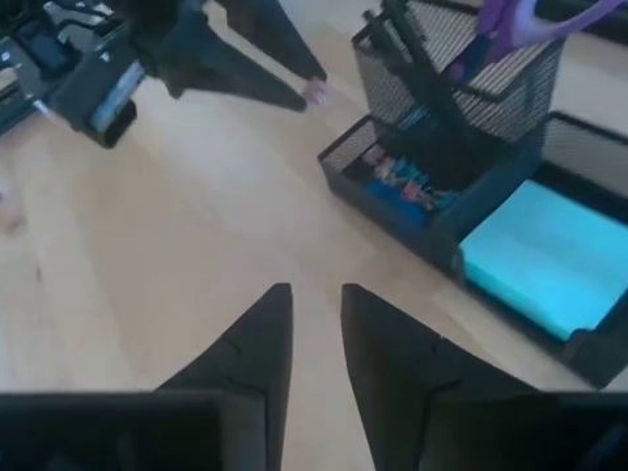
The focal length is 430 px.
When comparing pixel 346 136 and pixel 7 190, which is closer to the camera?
pixel 346 136

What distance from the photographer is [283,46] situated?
213 millimetres

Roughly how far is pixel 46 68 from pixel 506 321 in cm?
59.7

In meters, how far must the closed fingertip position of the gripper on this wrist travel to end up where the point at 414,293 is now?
0.168

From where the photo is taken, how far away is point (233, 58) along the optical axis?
0.207 meters

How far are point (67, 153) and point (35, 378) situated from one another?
269mm

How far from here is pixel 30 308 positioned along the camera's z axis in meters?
0.349

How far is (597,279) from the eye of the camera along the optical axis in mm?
233

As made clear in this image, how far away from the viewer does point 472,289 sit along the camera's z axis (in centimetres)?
25.5

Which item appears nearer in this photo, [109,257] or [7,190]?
[109,257]

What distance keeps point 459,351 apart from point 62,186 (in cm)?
47.3

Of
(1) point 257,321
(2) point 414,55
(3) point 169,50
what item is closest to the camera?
(1) point 257,321

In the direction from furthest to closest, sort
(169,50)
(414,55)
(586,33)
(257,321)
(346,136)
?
1. (586,33)
2. (346,136)
3. (414,55)
4. (169,50)
5. (257,321)

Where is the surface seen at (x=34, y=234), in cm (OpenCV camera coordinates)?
(-28.0, -0.1, 40.3)

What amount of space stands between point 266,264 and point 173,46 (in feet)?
0.522

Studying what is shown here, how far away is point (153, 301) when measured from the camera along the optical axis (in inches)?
12.48

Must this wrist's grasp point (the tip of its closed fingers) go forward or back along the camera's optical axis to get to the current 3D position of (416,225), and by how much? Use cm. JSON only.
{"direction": "forward", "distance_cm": 14.2}

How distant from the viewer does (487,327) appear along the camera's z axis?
0.244m

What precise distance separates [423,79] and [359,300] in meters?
0.191

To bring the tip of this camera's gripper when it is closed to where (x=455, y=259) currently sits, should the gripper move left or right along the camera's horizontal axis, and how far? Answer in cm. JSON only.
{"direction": "right", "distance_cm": 7.5}

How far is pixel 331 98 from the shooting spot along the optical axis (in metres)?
0.386

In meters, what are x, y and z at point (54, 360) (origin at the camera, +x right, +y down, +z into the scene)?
(-0.201, 0.097, 0.312)

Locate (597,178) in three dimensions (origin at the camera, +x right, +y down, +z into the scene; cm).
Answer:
(16.6, -3.3, 26.0)

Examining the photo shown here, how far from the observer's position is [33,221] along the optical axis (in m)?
0.415

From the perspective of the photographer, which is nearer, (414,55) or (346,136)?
(414,55)

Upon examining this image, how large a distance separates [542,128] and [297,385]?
210mm

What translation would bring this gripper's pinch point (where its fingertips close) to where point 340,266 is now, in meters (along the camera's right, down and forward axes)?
(0.015, 0.002, 0.181)
